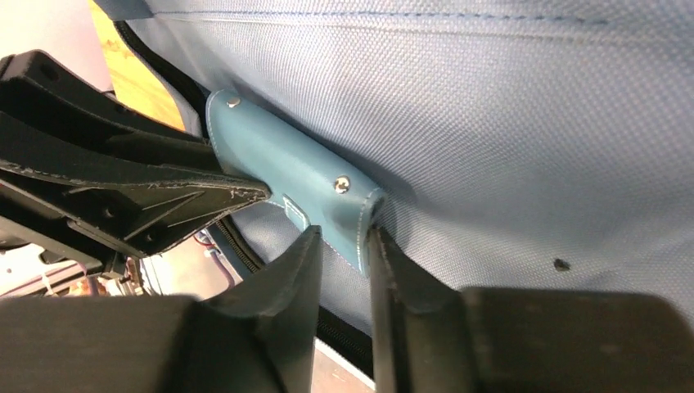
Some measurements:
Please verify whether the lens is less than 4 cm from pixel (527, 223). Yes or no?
No.
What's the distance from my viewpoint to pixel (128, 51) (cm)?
About 44.8 cm.
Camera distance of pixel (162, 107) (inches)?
About 17.2 in.
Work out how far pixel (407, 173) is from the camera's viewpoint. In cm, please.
About 12.2 cm.
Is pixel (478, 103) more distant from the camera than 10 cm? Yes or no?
No.
